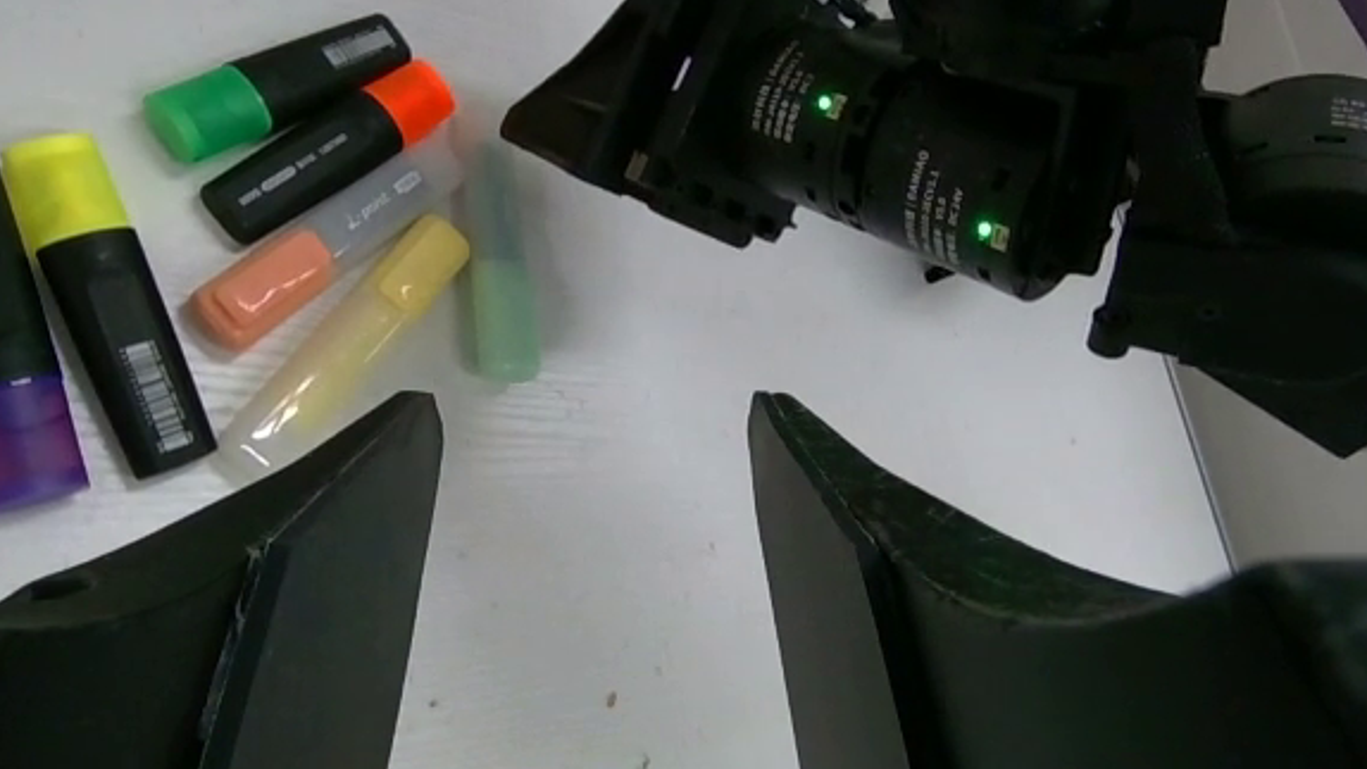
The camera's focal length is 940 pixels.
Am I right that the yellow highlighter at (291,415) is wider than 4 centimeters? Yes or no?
No.

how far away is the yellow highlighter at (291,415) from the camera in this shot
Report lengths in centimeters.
Roughly 29.8 centimeters.

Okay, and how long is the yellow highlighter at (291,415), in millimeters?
around 114 millimeters

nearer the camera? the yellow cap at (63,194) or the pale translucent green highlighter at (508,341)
The yellow cap, by the look of it.

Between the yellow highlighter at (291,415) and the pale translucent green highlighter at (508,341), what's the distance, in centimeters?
It comes to 8.2 centimeters.

